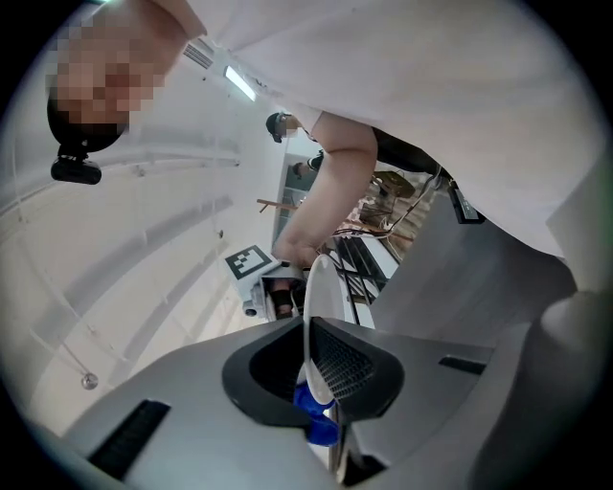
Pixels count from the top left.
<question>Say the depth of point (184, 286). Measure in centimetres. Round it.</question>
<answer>282 centimetres</answer>
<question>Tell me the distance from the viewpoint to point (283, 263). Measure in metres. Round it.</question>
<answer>0.21 metres</answer>
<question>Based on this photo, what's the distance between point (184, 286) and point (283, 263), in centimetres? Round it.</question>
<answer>403 centimetres</answer>
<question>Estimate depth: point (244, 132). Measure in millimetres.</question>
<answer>3106 millimetres</answer>
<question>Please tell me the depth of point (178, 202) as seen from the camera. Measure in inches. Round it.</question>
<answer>85 inches</answer>
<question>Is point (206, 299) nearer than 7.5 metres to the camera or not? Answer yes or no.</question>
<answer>yes</answer>
